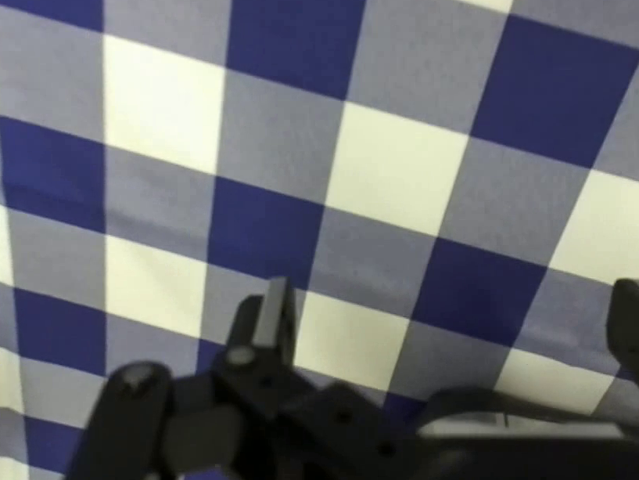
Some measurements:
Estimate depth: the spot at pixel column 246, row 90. Close to 20.9 cm.
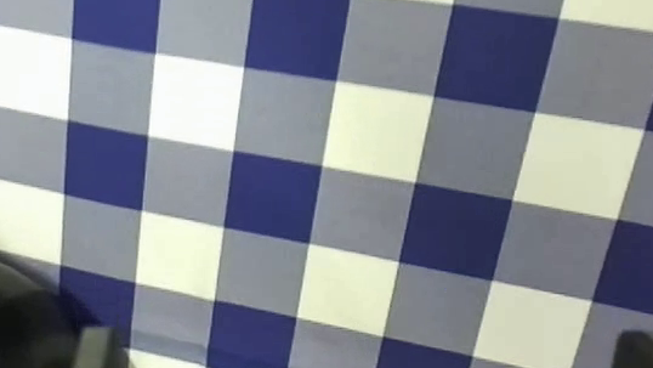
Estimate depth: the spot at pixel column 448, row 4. Close to 40.8 cm.
